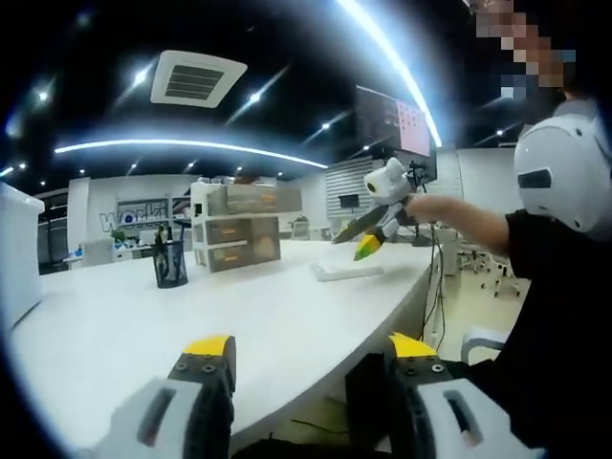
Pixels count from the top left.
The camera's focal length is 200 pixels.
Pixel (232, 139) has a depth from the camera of 11.5 ft.
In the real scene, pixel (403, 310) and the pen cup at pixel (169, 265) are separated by 1.5 ft, point to point.
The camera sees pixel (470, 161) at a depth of 10.7 ft.
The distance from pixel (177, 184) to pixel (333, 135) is 13.6 ft.
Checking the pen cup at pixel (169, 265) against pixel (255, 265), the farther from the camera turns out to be pixel (255, 265).
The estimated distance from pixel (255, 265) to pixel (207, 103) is 8.1 ft.
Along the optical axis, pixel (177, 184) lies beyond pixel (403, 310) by 13.5 ft.
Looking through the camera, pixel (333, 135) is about 12.9 ft away.
